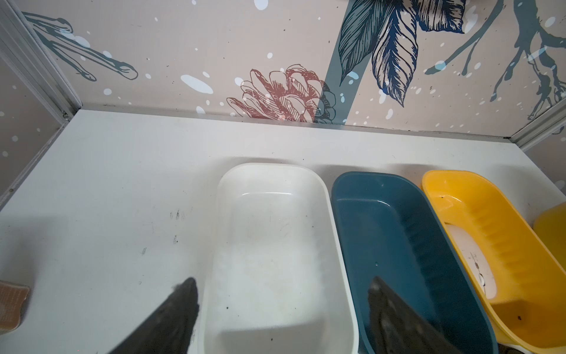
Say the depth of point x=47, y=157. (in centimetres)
approx. 33.5 cm
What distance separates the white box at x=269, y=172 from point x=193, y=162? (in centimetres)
approx. 15.6 cm
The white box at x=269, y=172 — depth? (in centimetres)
approx. 32.5 cm
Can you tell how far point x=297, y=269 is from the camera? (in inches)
approx. 11.5 in
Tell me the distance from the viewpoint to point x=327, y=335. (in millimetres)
approx. 249 mm
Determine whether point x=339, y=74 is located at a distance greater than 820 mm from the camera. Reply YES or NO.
NO
